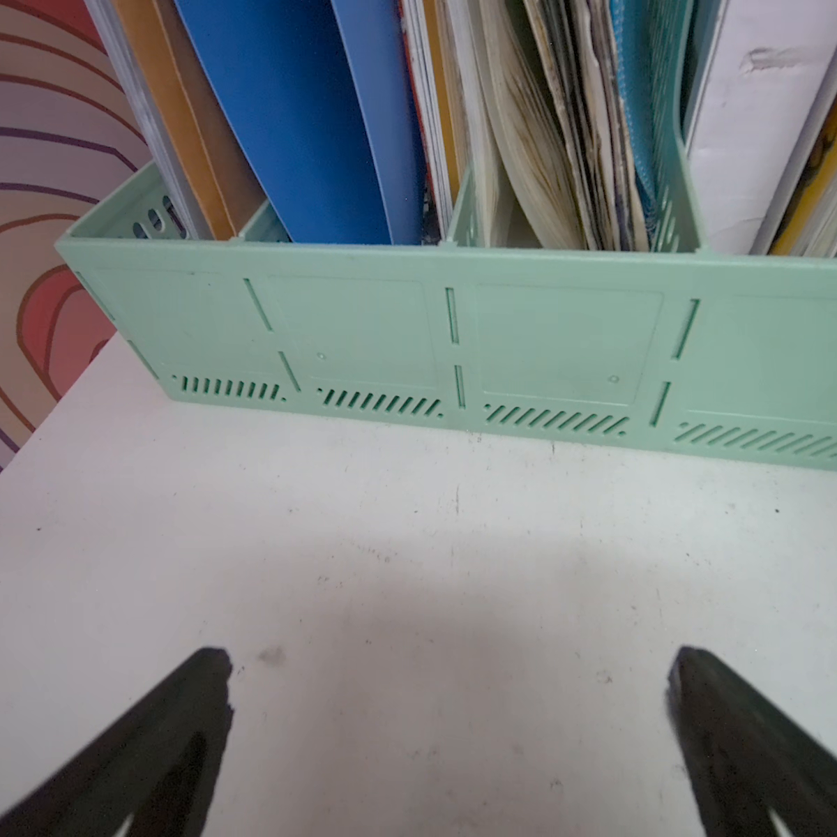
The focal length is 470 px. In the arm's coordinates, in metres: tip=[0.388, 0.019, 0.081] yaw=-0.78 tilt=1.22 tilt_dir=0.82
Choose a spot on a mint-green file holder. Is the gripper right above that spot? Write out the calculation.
Mint-green file holder: at (685, 350)
Going straight down, the gripper lands at: (469, 747)
Offset right in the picture ≈ 0.082 m
Offset up in the picture ≈ 0.096 m
Picture right, in the arm's axes = (cos(yaw), sin(yaw)) = (cos(-0.78), sin(-0.78)) = (0.711, -0.703)
Picture up, in the arm's axes = (-sin(yaw), cos(yaw)) = (0.703, 0.711)
Move = offset right · picture right + offset up · picture up = 0.082 · (0.711, -0.703) + 0.096 · (0.703, 0.711) = (0.126, 0.011) m
New position = tip + move = (0.388, 0.019) + (0.126, 0.011) = (0.514, 0.030) m
Length of the move = √(0.126² + 0.011²) = 0.126 m
Lined up (within 0.02 m)? 0.126 ≥ 0.02, so no
